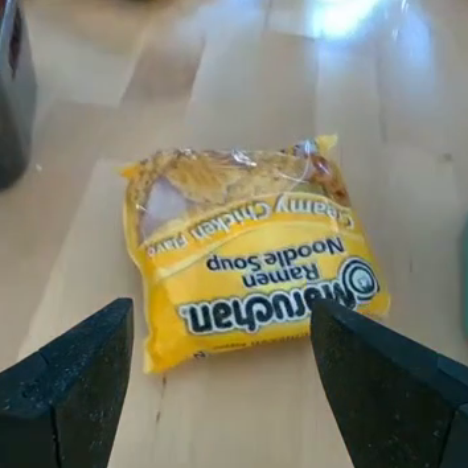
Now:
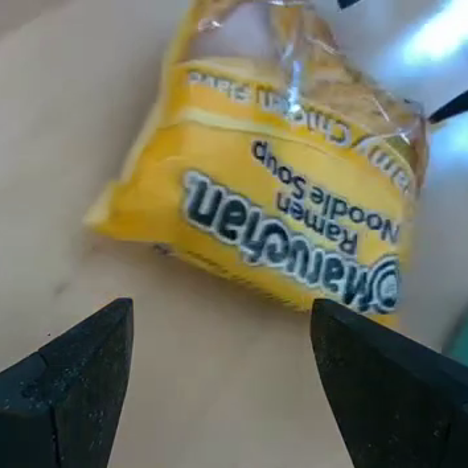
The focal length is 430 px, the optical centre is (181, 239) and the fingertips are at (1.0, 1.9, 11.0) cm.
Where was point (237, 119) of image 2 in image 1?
[189, 256]
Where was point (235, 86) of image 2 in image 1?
[175, 239]
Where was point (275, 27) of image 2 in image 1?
[177, 185]
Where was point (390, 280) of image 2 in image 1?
[358, 274]
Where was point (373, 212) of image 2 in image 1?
[314, 241]
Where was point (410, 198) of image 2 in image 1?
[335, 213]
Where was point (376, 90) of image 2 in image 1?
[269, 159]
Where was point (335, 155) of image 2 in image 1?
[266, 224]
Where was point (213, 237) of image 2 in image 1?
[217, 333]
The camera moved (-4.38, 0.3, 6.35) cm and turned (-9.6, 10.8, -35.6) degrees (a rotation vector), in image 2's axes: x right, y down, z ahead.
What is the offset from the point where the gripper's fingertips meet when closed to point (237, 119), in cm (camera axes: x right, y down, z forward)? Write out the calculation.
Same point in image 1: (189, 256)
Lens distortion: small
Corrected for the turn = (189, 256) rotated by (9.6, -10.8, 35.6) degrees = (122, 164)
Parallax in x = 122 − 237 = -115 px
Pixels from centre = 122 − 181 = -59 px
Depth = (focal length × move right − pixels from centre × move ahead) / parallax = (430 × (-4.38) − (-59) × 6.35) / (-115) = (-1883.4 − (-374.65)) / (-115) = -1508.75 / (-115) = 13.1 cm
Right of the camera = (x − centre x) × depth / focal length = (237 − 181) × 13.1 / 430 = 1.7 cm
Down from the camera = (y − centre y) × depth / focal length = (119 − 239) × 13.1 / 430 = -3.7 cm
Offset = (right, down, depth) − fingertips = (1.7, -3.7, 13.1) − (1.0, 1.9, 11.0) = (0.7, -5.6, 2.1) cm
Is that point where the fingertips would close? no
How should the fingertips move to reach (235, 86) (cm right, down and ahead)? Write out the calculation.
Same point in image 1: (175, 239)
Lens distortion: small
Corrected for the turn = (175, 239) rotated by (9.6, -10.8, 35.6) degrees = (121, 141)
Parallax in x = 121 − 235 = -114 px
Pixels from centre = 121 − 181 = -60 px
Depth = (focal length × move right − pixels from centre × move ahead) / parallax = (430 × (-4.38) − (-60) × 6.35) / (-114) = (-1883.4 − (-381)) / (-114) = -1502.4 / (-114) = 13.2 cm
Right of the camera = (x − centre x) × depth / focal length = (235 − 181) × 13.2 / 430 = 1.7 cm
Down from the camera = (y − centre y) × depth / focal length = (86 − 239) × 13.2 / 430 = -4.7 cm
Offset = (right, down, depth) − fingertips = (1.7, -4.7, 13.2) − (1.0, 1.9, 11.0) = (0.7, -6.6, 2.2) cm
Is that point where the fingertips would close? no
